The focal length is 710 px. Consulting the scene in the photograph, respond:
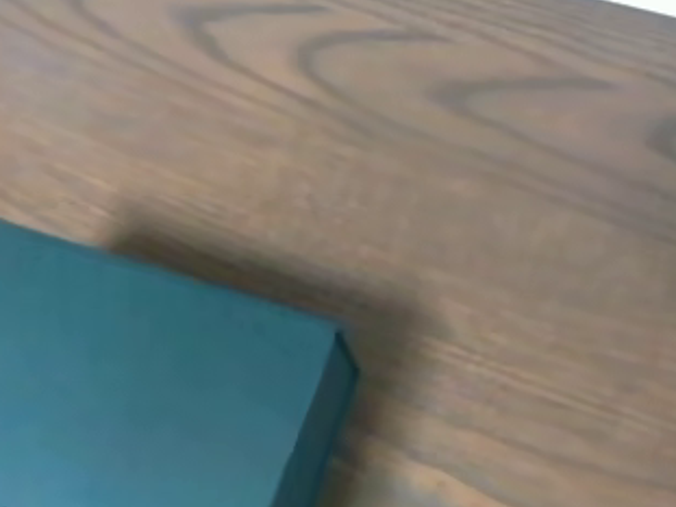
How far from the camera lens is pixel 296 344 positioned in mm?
324

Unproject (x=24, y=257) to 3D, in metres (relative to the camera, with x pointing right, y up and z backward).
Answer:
(-0.159, -0.003, -0.365)

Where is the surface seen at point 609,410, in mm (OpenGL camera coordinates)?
(147, -84, -370)

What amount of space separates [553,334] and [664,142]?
0.14 metres

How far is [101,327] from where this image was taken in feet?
1.12

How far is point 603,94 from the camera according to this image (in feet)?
1.48

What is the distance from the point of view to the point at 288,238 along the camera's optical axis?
441mm

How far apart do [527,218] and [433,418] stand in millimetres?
134

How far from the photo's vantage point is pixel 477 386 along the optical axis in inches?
15.20

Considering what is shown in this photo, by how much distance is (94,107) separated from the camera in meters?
0.51

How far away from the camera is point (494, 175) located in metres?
0.44

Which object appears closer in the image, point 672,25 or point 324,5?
point 672,25

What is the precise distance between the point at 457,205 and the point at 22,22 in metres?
0.36

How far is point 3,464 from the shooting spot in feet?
1.05

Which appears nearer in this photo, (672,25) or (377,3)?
(672,25)

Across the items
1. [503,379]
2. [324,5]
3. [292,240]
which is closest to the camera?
[503,379]

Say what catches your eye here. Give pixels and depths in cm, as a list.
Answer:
- box (96, 460): 31.3 cm

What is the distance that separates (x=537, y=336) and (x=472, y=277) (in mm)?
51
